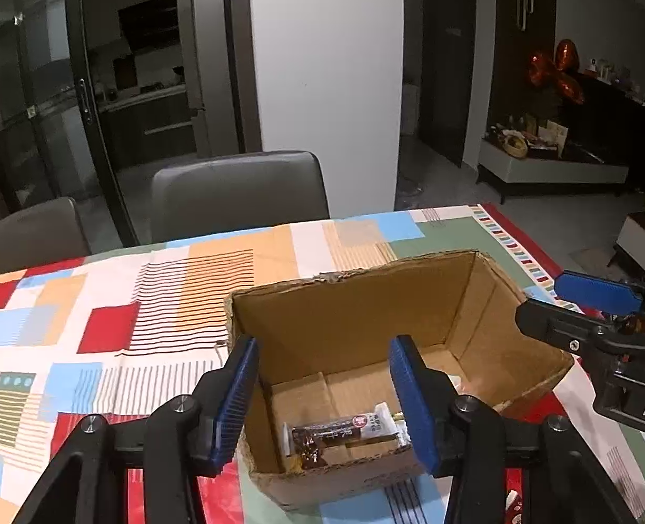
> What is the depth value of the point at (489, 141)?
Looking through the camera, the point at (489, 141) is about 212.2 cm away.
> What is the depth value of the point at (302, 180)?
Looking through the camera, the point at (302, 180) is about 63.9 cm away.
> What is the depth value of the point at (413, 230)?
Looking through the camera, the point at (413, 230) is about 58.6 cm away.
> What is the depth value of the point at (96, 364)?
Looking through the camera, the point at (96, 364) is about 35.7 cm away.
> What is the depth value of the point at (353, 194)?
Looking through the camera, the point at (353, 194) is about 148.5 cm away.
